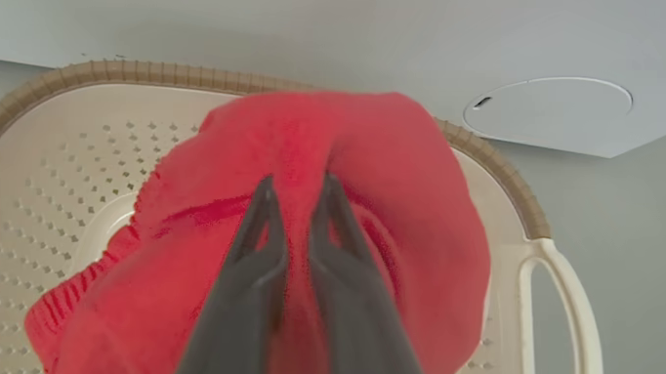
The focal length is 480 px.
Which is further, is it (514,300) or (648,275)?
(648,275)

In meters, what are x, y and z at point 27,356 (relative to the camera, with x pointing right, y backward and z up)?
(-0.181, -0.277, -0.101)

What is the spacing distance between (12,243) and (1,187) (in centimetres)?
3.8

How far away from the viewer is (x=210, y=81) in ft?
0.837

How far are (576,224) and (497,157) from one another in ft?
0.701

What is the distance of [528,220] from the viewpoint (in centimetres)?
27.0

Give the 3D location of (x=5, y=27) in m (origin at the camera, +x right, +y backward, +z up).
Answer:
(-0.230, -0.315, 0.111)

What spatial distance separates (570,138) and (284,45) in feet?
0.831

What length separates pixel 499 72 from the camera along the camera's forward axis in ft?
1.051

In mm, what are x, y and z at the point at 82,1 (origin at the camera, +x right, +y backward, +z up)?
(-154, -279, 114)

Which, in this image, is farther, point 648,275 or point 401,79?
point 648,275

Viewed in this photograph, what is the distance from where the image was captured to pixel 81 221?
0.327 metres

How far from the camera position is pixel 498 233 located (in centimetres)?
28.7

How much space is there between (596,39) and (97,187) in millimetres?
330

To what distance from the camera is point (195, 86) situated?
258mm

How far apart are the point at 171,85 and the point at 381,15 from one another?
125 mm

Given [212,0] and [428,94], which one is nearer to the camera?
[212,0]

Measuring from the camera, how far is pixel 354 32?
0.289 metres

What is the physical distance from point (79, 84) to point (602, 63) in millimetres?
308

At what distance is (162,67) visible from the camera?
0.248 metres

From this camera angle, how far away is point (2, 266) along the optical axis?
25.5cm
